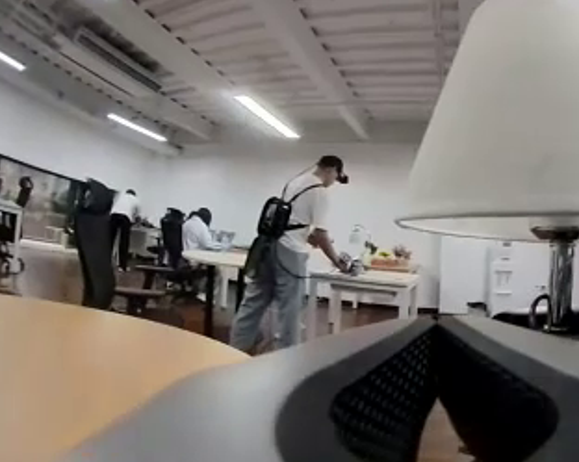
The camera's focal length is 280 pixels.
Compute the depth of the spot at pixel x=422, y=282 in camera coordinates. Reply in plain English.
Close to 3.40 m.
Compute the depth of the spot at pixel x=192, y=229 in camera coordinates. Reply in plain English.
Close to 3.41 m.
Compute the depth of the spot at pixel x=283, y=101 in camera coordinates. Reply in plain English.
Close to 3.92 m.
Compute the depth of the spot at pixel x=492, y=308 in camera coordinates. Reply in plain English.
Close to 2.60 m.
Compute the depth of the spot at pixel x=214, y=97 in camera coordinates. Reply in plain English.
Close to 3.66 m.
